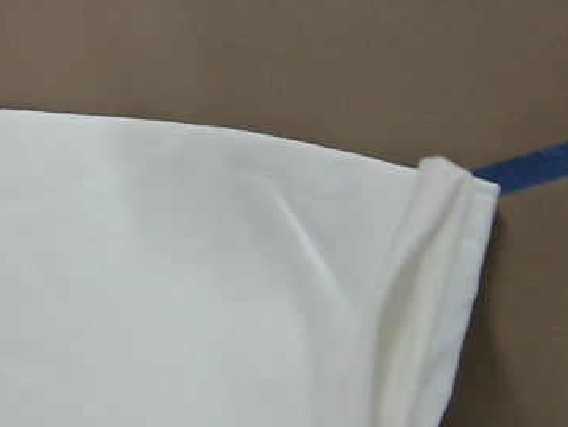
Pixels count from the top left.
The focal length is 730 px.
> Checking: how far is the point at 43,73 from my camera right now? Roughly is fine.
About 26 centimetres
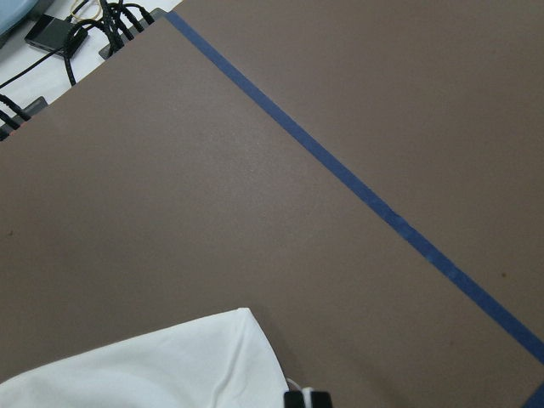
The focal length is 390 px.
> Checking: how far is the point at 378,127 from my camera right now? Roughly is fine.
About 30 centimetres
